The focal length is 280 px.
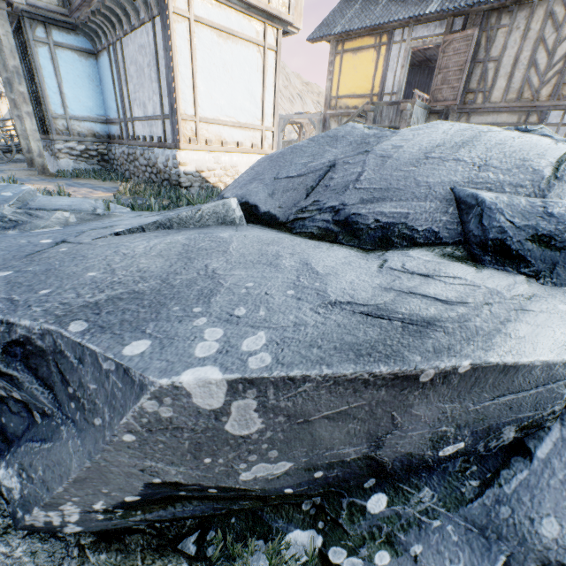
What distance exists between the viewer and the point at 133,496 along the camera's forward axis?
2043mm

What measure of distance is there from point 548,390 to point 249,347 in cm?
210

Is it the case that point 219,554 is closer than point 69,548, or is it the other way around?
point 69,548

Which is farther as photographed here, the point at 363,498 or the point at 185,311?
the point at 363,498

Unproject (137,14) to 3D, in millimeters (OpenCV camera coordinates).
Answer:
(-3147, -5805, 6121)

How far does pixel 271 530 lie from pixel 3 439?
2.29 meters

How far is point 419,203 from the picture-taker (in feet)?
10.5

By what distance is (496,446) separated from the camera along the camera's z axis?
2281 millimetres

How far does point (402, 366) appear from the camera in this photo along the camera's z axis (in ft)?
5.33

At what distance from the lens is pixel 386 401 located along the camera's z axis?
1787 mm

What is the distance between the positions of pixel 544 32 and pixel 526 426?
12817 mm

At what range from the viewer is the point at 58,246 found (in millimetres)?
2344

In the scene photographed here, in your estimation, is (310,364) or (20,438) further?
(20,438)

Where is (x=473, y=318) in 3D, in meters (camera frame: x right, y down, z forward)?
(1.37, 0.26, 2.03)

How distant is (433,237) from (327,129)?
1338 cm

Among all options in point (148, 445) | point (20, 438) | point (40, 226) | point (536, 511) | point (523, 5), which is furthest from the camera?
point (523, 5)

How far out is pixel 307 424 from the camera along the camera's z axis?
5.99 feet

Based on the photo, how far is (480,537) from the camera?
2.14 meters

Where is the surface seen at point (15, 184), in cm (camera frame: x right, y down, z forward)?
(-397, -146, 420)

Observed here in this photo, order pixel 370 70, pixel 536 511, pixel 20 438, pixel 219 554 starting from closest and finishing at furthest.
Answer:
1. pixel 20 438
2. pixel 536 511
3. pixel 219 554
4. pixel 370 70

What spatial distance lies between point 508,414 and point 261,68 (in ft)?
27.6

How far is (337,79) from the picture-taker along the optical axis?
1333 cm

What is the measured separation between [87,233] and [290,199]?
239cm
